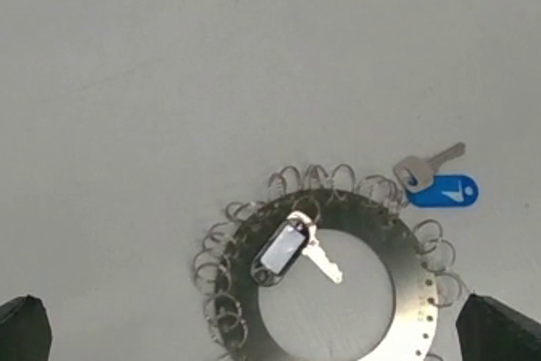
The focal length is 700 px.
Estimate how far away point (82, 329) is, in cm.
41.1
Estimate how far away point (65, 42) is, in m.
0.452
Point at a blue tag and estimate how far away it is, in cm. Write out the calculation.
Location: (453, 194)
Endpoints: (421, 190), (479, 190)
Apparent size = 479 - 421 = 58 px
Real size ≈ 3.8 cm
Depth = focal length × real size / apparent size = 700 × 3.8 / 58 = 45.9 cm
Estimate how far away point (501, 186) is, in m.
0.450
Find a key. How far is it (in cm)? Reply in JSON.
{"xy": [414, 170], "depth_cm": 44.7}
